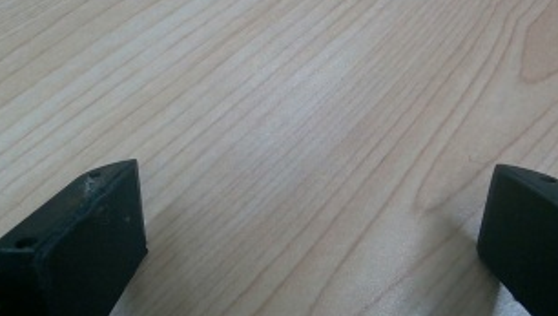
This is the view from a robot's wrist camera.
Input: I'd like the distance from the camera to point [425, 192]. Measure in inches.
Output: around 4.1 in
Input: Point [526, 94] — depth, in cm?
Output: around 12.1 cm
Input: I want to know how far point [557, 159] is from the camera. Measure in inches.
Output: around 4.3 in
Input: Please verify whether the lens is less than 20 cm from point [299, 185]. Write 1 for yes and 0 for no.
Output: 1
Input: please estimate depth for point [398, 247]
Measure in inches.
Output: around 3.8 in
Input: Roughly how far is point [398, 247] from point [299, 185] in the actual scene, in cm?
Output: around 2.9 cm
